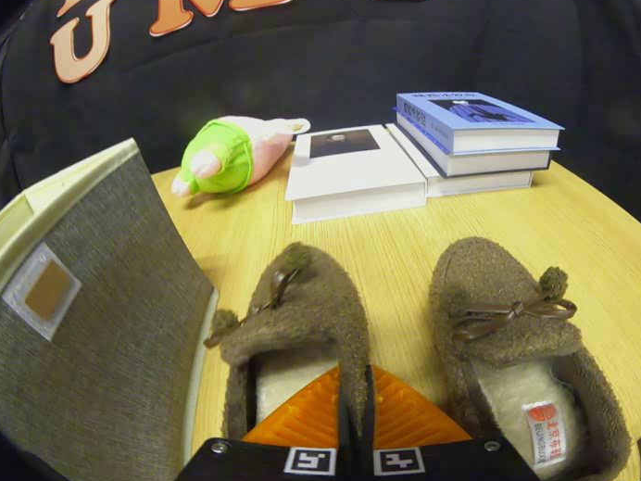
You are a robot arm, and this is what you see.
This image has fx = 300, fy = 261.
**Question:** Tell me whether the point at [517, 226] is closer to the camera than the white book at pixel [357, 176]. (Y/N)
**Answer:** Y.

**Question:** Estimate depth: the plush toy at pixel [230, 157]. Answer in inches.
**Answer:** I'd estimate 14.6 inches.

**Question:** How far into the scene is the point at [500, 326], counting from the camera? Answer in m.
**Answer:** Close to 0.116 metres.

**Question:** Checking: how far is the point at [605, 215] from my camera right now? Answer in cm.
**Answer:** It's roughly 25.4 centimetres from the lens.

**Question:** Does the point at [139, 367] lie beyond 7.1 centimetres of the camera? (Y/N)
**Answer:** Y.

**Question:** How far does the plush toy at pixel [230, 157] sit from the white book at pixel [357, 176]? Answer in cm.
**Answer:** approx 16.7 centimetres

